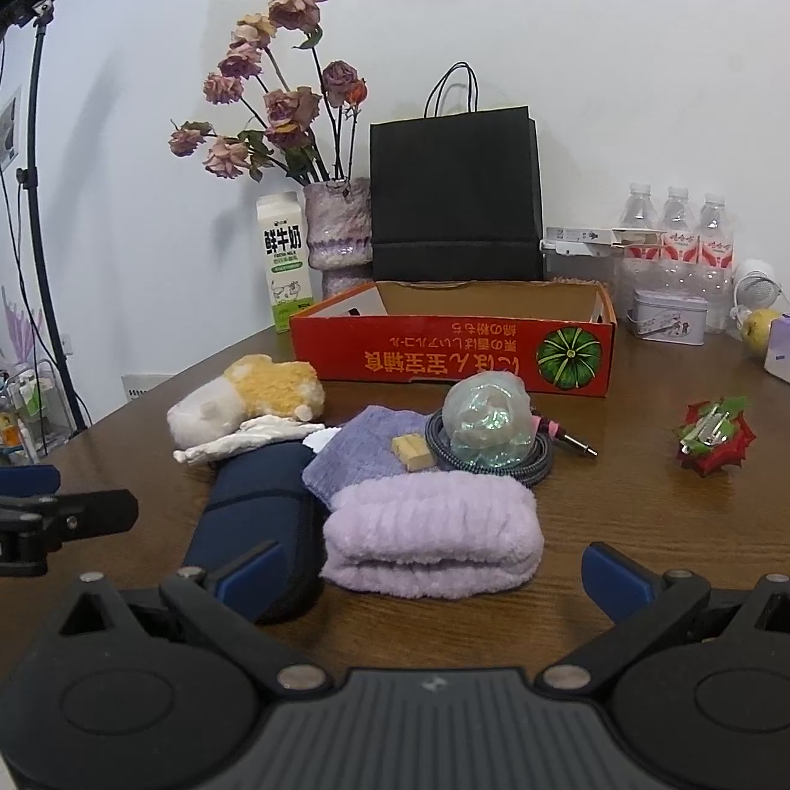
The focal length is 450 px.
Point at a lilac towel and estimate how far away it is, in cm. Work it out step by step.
Pixel: (436, 533)
Edges: (324, 531), (542, 537)
Size in the image = sqrt((542 - 324)^2 + (537 - 531)^2) = 218 px
Physical size ≈ 9.7 cm
Depth = focal length * physical size / size in the image = 450 * 9.7 / 218 = 20.0 cm
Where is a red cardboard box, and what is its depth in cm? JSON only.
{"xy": [551, 333], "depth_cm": 37.7}
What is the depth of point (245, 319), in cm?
91.7
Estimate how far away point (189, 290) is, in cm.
92.9
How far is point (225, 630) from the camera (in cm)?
6.5
